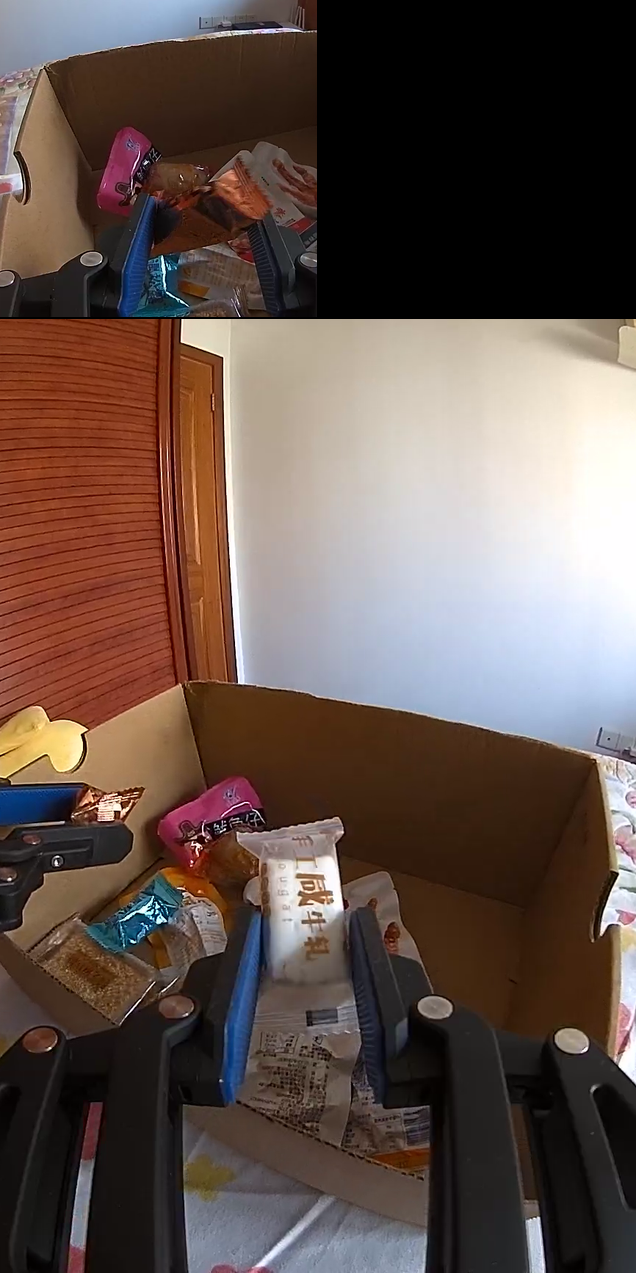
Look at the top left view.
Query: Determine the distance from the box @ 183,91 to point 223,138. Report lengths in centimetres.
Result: Approximately 6.9 cm.
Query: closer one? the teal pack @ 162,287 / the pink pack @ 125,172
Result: The teal pack is closer.
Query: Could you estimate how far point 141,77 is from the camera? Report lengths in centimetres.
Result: Around 22.9 cm.
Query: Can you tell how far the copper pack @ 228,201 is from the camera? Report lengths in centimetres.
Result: Depth: 10.2 cm.
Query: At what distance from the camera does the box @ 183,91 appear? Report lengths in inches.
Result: 9.5 in from the camera.
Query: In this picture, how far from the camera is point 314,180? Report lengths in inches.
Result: 8.8 in, roughly.
